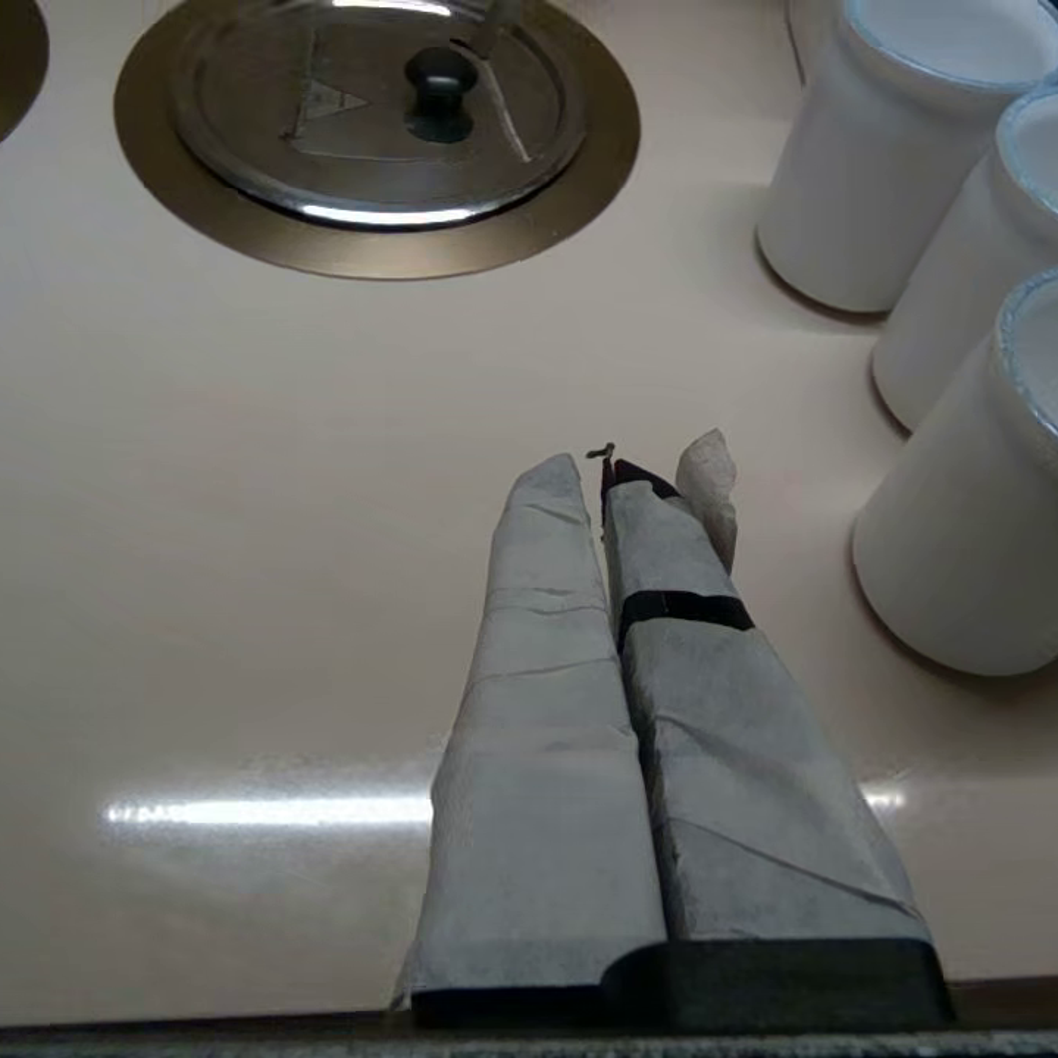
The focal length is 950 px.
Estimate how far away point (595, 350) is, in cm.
45.4
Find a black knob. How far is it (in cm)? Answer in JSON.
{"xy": [438, 68], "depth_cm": 50.7}
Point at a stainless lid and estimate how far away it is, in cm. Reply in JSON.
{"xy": [379, 112], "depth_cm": 51.2}
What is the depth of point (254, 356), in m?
0.431
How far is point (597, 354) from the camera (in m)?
0.453
